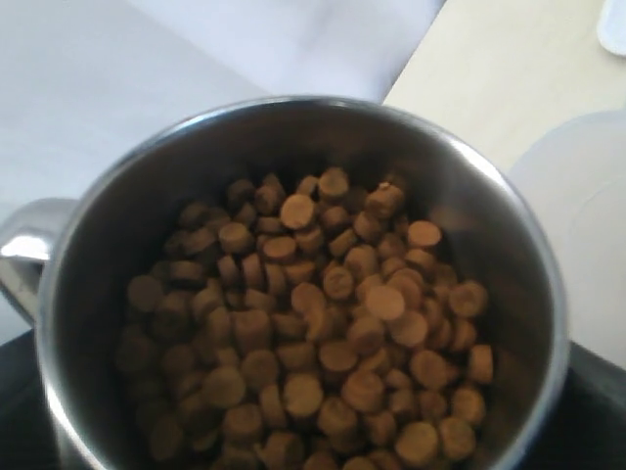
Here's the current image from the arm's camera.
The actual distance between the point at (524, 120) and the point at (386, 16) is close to 18.2 cm.
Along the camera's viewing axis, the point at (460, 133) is 42.7 cm out.
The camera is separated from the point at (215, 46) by 42.4 cm.
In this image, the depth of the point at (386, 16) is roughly 47.7 cm.
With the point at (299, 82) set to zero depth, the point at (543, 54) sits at -8.4 cm.
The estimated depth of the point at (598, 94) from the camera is 33.6 cm.
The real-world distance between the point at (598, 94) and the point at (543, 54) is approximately 6.8 cm.
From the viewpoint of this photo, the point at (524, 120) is 37.7 cm away.
